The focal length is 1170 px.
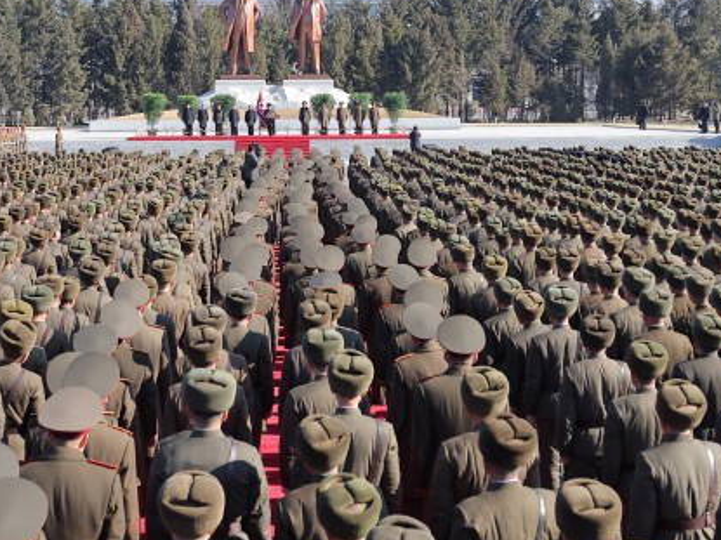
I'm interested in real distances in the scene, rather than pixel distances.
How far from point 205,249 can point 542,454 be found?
6.46m

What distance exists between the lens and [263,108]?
45228mm

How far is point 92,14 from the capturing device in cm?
6934

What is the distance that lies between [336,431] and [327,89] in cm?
5356

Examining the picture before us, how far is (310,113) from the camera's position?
52437 millimetres

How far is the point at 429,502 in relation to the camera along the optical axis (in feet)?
16.7

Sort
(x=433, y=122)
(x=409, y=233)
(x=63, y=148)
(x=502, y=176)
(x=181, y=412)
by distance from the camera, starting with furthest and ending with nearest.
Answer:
(x=433, y=122), (x=63, y=148), (x=502, y=176), (x=409, y=233), (x=181, y=412)

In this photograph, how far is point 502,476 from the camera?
14.1 feet

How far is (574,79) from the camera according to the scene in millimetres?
77642

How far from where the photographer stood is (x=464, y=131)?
51483mm

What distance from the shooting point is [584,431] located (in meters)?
6.25

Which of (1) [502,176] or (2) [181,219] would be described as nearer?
(2) [181,219]

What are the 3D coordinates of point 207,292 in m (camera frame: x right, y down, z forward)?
(-1.48, 0.22, 11.21)

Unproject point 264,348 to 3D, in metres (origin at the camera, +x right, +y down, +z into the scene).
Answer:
(-0.59, 0.48, 7.17)

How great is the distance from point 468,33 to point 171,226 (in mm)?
63896

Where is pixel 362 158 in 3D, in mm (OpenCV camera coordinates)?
(27, -3048, 32005)

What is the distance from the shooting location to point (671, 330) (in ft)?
24.8

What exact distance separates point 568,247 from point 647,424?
4.23 meters

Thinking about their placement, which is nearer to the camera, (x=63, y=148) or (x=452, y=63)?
(x=63, y=148)

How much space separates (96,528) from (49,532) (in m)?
0.18

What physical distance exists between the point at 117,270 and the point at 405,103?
52.2m

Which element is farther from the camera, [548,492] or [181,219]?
[181,219]

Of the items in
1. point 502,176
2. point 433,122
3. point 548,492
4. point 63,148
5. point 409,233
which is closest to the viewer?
point 548,492
